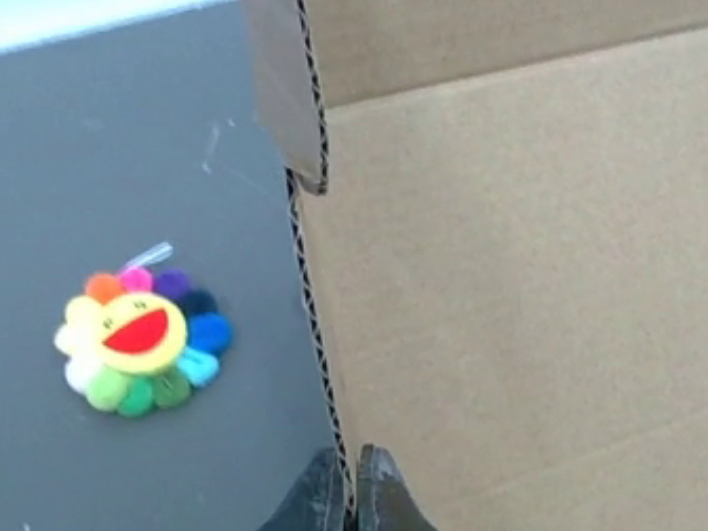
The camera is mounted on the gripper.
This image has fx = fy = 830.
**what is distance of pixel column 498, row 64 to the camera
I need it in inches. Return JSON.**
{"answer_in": 7}

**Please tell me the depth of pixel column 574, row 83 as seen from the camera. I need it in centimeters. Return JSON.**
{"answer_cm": 18}

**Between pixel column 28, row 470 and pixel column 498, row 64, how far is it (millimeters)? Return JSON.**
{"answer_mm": 251}

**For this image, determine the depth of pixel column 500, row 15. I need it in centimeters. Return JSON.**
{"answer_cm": 18}

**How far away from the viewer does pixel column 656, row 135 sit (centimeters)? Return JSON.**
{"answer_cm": 19}

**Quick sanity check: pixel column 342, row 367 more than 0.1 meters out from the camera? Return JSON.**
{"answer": true}

